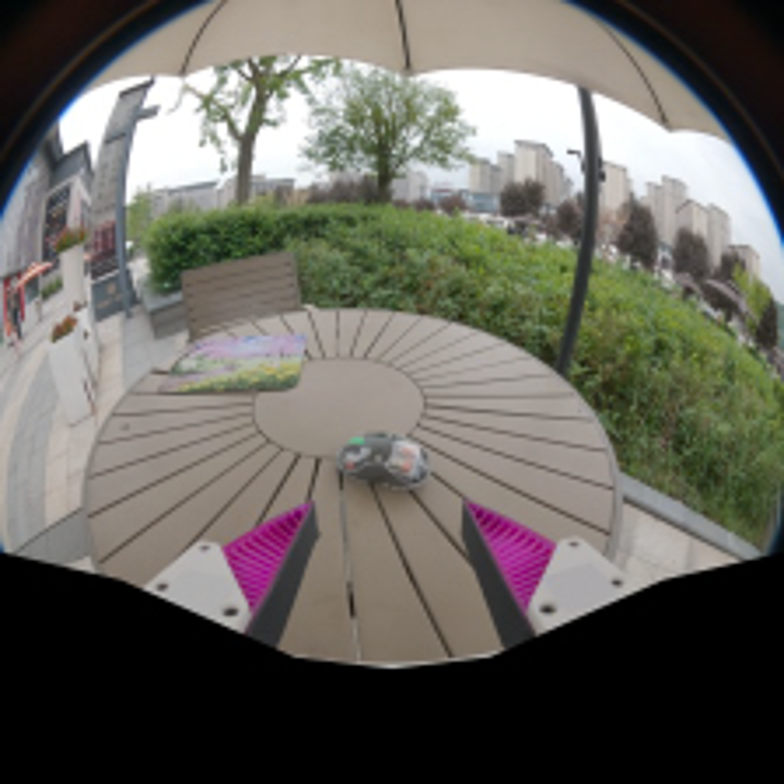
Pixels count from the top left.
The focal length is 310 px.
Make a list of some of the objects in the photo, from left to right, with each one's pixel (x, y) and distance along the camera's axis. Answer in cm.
- brown slatted chair: [218, 295]; 101.7 cm
- colorful floral mouse pad: [260, 362]; 52.2 cm
- gray computer mouse: [393, 460]; 30.6 cm

